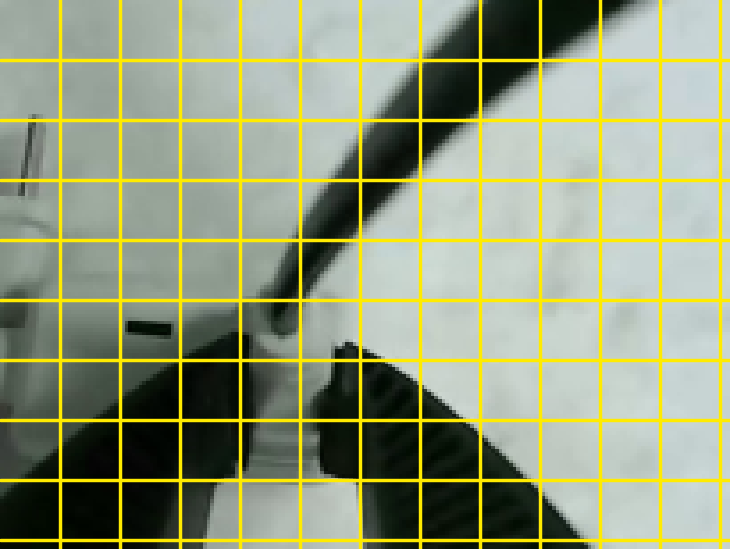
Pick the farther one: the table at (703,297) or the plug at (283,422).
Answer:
The table
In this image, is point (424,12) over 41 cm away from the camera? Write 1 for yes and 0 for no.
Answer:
0
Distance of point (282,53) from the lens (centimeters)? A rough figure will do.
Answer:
Approximately 17 cm
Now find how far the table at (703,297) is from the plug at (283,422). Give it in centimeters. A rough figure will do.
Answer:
Approximately 9 cm
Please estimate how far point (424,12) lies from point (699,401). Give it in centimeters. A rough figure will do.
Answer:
Approximately 9 cm
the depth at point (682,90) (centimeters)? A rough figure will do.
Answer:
Approximately 18 cm
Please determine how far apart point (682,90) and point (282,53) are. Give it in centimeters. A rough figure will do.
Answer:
Approximately 8 cm
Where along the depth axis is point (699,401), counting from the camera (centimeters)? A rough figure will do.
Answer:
Approximately 16 cm
